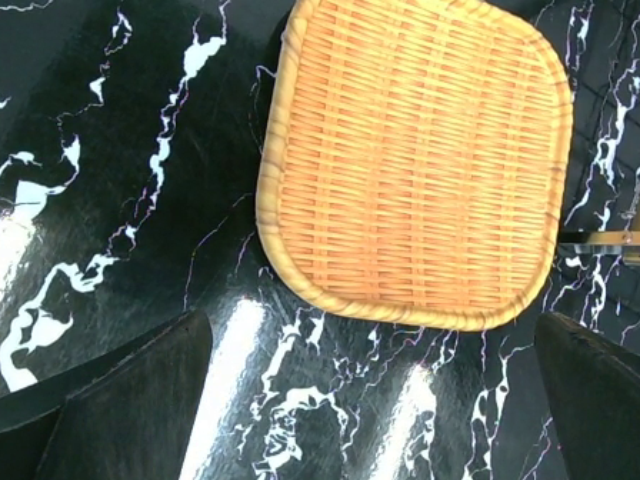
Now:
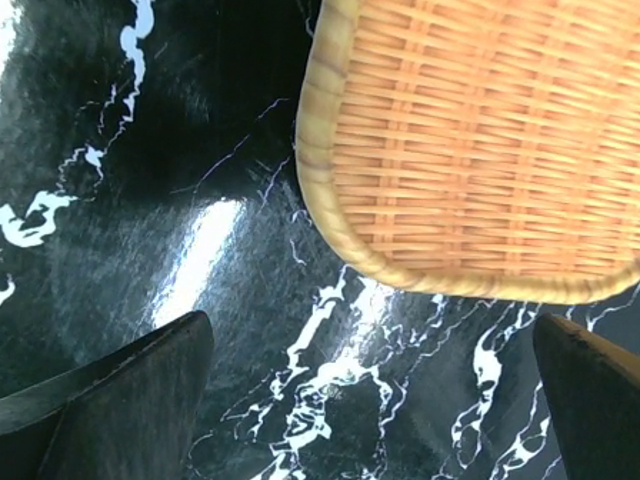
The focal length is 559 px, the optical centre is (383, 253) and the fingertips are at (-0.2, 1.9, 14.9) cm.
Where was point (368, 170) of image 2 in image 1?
[304, 231]
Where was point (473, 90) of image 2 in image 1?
[371, 183]
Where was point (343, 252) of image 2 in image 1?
[292, 282]
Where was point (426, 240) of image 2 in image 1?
[352, 280]
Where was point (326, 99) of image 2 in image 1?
[272, 182]
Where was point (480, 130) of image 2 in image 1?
[380, 208]
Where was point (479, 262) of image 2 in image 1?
[393, 296]
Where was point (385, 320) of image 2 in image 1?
[334, 353]
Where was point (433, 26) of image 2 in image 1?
[337, 144]
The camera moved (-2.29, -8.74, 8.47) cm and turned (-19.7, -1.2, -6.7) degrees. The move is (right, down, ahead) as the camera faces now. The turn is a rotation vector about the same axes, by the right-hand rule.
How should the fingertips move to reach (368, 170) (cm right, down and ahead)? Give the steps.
In image 1: (304, 231)
Lens distortion: small
With the camera's turn undone = (304, 231) rotated by (19.7, 1.2, 6.7) degrees = (325, 19)
Disparity in y = 19 - 170 = -151 px
Pixels from centre = 19 - 253 = -234 px
Depth = (focal length · move down - pixels from centre · move ahead) / disparity = (559 · (-8.74) - (-234) · 8.47) / (-151) = (-4885.66 - (-1981.98)) / (-151) = -2903.68 / (-151) = 19.2 cm
Right of the camera = (x - centre x) · depth / focal length = (368 - 383) · 19.2 / 559 = -0.5 cm
Down from the camera = (y - centre y) · depth / focal length = (170 - 253) · 19.2 / 559 = -2.9 cm
Offset = (right, down, depth) - fingertips = (-0.5, -2.9, 19.2) - (-0.2, 1.9, 14.9) = (-0.3, -4.8, 4.3) cm
Would closing now pinch that exact spot? no
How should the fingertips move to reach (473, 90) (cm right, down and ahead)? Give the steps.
In image 1: (371, 183)
Lens distortion: small
With the camera's turn undone = (371, 183) rotated by (19.7, 1.2, 6.7) degrees = (403, -30)
Disparity in y = -30 - 90 = -120 px
Pixels from centre = -30 - 253 = -283 px
Depth = (focal length · move down - pixels from centre · move ahead) / disparity = (559 · (-8.74) - (-283) · 8.47) / (-120) = (-4885.66 - (-2397.01)) / (-120) = -2488.65 / (-120) = 20.7 cm
Right of the camera = (x - centre x) · depth / focal length = (473 - 383) · 20.7 / 559 = 3.3 cm
Down from the camera = (y - centre y) · depth / focal length = (90 - 253) · 20.7 / 559 = -6.0 cm
Offset = (right, down, depth) - fingertips = (3.3, -6.0, 20.7) - (-0.2, 1.9, 14.9) = (3.5, -7.9, 5.8) cm
Would closing now pinch that exact spot? no
